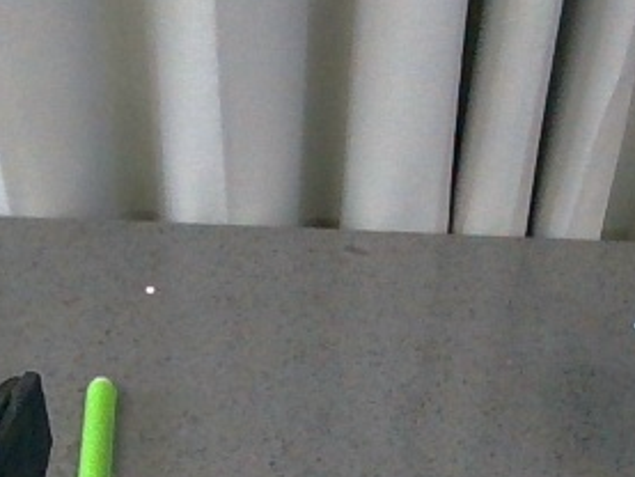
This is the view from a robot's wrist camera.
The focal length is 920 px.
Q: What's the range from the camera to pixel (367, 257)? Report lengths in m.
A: 0.634 m
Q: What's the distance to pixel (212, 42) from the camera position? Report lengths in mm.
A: 572 mm
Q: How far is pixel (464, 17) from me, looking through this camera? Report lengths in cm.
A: 58.0 cm
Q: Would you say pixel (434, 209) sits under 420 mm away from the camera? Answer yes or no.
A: no
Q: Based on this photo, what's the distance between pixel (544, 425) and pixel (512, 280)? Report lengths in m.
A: 0.139 m
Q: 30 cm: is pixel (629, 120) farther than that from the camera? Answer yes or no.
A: yes
